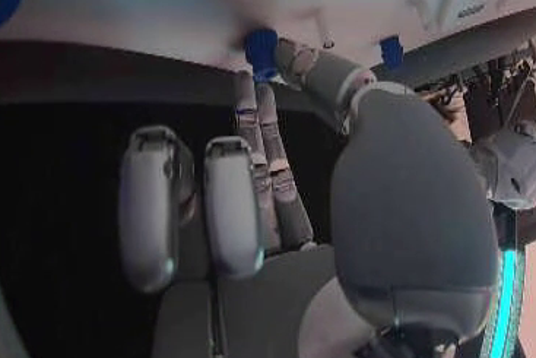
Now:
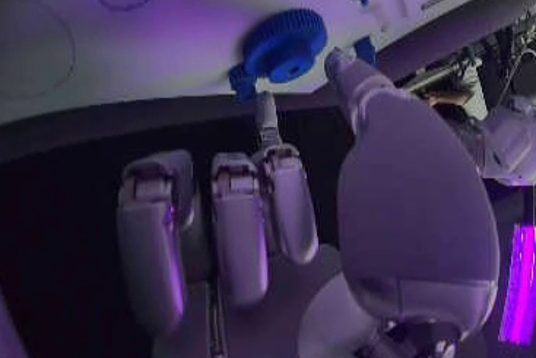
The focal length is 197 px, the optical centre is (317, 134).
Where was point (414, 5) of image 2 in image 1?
[456, 9]
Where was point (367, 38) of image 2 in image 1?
[395, 37]
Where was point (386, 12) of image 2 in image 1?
[430, 9]
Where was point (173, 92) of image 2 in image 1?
[171, 49]
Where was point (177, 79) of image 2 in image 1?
[181, 29]
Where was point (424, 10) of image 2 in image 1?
[460, 18]
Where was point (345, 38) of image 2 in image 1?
[379, 31]
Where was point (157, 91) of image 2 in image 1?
[150, 40]
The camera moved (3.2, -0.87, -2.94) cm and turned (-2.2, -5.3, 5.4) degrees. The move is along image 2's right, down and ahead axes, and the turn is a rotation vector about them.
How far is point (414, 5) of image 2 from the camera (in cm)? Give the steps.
Match in image 1: (456, 9)
Lens distortion: too large to triangulate
Depth by eye ≈ 13.6 cm
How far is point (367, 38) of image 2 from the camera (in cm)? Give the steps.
Match in image 1: (395, 37)
Lens distortion: too large to triangulate
Depth by eye ≈ 18.1 cm
